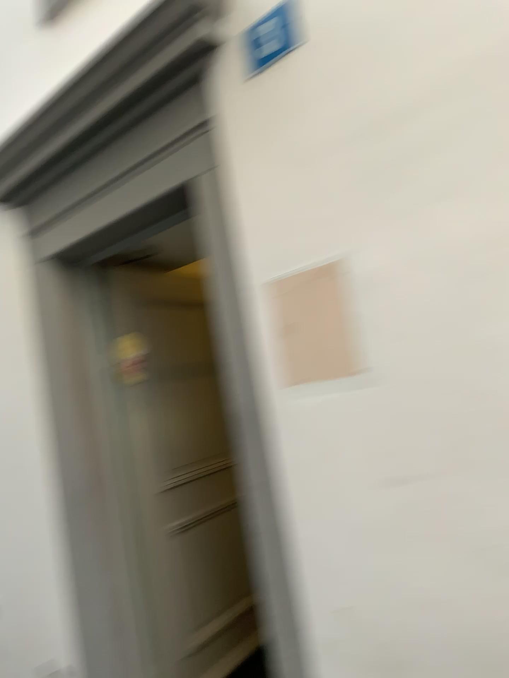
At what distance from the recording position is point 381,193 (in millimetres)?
1496

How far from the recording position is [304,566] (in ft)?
5.60

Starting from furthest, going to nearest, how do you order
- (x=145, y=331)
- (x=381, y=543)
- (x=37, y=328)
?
(x=145, y=331) → (x=37, y=328) → (x=381, y=543)

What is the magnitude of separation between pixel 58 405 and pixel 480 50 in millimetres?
2221

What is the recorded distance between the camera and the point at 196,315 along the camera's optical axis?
363 centimetres

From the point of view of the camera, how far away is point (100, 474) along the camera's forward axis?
9.09 feet

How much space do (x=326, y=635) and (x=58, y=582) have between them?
1.49m

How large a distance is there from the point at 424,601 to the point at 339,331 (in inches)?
29.0

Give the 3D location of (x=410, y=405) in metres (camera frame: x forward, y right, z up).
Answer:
(1.46, 0.41, -0.19)

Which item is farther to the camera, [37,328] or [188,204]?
[37,328]

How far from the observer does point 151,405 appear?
10.2 ft

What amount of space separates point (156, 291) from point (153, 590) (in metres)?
1.61

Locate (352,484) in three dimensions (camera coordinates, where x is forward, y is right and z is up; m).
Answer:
(1.58, 0.28, -0.43)

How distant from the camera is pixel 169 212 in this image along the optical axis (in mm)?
2236

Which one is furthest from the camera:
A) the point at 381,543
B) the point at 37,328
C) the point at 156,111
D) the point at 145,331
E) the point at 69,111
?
the point at 145,331

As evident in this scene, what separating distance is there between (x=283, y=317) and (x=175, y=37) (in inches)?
40.4

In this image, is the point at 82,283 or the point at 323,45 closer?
the point at 323,45

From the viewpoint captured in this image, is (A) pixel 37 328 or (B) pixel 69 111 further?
(A) pixel 37 328

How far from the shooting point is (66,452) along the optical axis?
8.69 ft

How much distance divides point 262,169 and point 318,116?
0.24m

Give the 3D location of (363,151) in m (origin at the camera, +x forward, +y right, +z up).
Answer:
(1.52, 0.30, 0.49)

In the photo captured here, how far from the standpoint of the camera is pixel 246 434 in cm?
186

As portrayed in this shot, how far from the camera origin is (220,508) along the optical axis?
3.46 metres
